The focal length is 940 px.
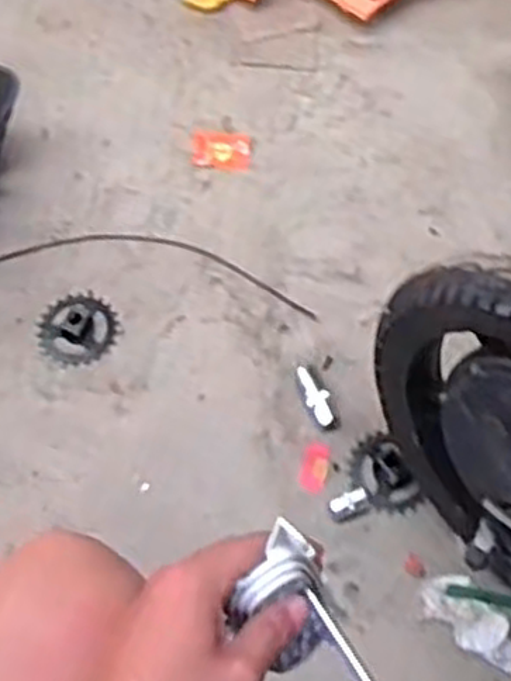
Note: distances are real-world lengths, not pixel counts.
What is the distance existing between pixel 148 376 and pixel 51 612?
0.56 metres

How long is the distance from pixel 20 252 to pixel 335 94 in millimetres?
464

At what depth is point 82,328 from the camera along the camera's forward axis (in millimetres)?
1048

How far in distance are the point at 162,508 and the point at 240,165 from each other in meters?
0.44

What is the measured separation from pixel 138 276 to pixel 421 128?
0.43 metres

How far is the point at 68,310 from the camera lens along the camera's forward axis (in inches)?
41.57

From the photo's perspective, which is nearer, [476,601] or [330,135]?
[476,601]

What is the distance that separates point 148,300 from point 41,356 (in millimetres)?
132

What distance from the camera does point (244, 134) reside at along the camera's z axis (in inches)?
46.80

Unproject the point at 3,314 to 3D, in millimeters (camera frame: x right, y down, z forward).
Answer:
(-278, -31, 1052)

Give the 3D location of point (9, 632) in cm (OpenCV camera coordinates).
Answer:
(-11.8, 13.8, 47.6)

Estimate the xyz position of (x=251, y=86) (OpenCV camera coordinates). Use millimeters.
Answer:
(-6, -338, 1224)

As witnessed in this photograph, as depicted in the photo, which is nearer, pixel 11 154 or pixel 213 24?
pixel 11 154

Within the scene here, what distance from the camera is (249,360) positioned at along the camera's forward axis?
1.05 metres

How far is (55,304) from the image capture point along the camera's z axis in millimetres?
1061

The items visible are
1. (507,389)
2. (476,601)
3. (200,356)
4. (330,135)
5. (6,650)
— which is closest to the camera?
(6,650)

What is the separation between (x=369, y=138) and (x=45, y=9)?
0.48 m

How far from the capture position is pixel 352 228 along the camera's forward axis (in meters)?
1.14

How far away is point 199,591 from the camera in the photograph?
0.45 metres

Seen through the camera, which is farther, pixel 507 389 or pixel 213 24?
pixel 213 24

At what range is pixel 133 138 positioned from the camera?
1.18m

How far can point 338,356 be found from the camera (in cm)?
106.9

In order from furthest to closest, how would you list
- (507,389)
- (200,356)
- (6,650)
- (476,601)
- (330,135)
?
(330,135) > (200,356) > (476,601) > (507,389) > (6,650)
